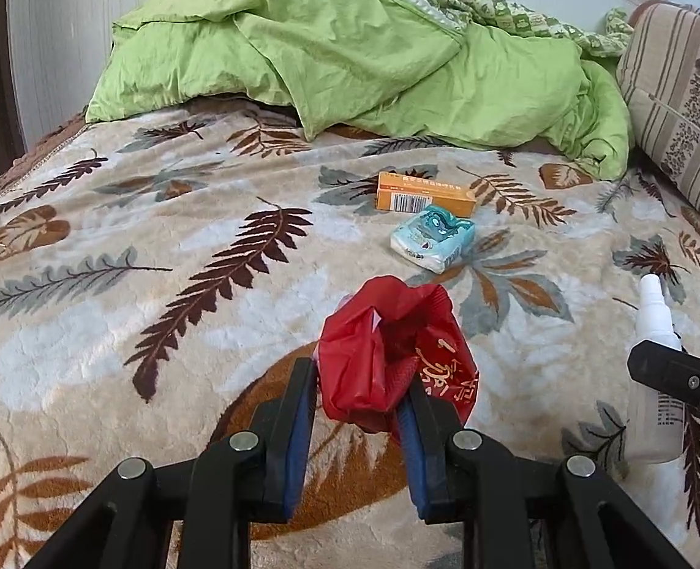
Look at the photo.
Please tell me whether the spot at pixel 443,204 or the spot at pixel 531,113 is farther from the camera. the spot at pixel 531,113
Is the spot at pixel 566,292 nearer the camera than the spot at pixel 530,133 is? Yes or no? yes
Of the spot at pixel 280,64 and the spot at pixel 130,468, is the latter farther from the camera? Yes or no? no
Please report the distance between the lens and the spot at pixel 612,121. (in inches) 21.6 inches
